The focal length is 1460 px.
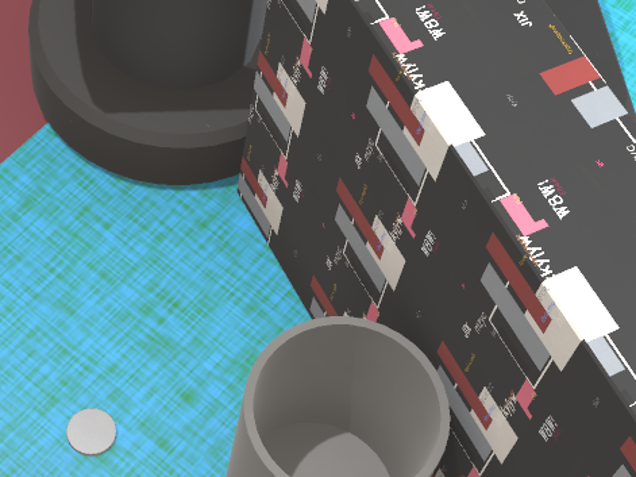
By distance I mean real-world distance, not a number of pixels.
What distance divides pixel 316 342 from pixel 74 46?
0.176 metres

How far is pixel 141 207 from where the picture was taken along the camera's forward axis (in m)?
0.590

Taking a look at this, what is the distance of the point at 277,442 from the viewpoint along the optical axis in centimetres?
54.1

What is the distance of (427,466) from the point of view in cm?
45.7

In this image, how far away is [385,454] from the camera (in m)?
0.537

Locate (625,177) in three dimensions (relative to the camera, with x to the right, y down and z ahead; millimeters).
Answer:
(87, -17, 417)

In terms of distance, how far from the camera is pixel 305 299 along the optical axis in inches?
22.49

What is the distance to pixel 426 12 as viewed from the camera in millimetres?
439

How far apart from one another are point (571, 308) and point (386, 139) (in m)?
0.089

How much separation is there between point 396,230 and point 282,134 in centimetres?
7.8

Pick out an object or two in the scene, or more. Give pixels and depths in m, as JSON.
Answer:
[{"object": "coin", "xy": [91, 431], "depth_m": 0.536}]

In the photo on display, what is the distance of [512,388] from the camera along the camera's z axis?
17.17 inches

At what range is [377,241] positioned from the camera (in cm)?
48.7

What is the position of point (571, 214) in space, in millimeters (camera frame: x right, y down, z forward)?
(70, -7, 409)
